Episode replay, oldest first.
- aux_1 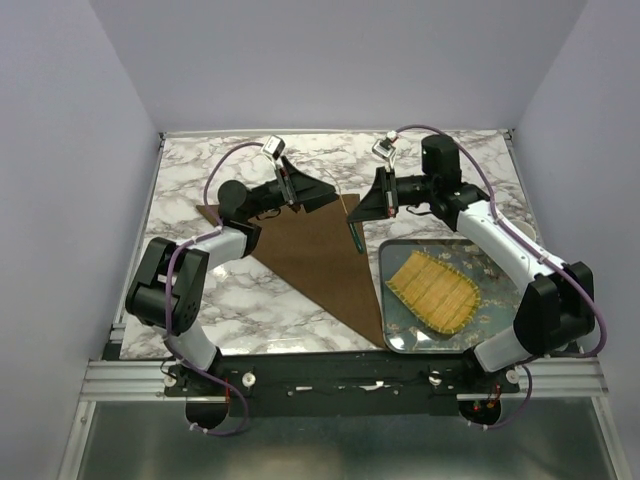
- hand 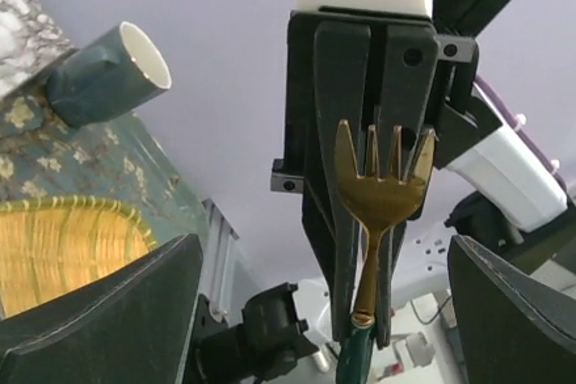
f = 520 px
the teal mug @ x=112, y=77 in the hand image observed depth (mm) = 521
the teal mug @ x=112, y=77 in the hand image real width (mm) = 77
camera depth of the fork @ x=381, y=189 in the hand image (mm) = 180
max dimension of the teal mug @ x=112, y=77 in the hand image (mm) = 128
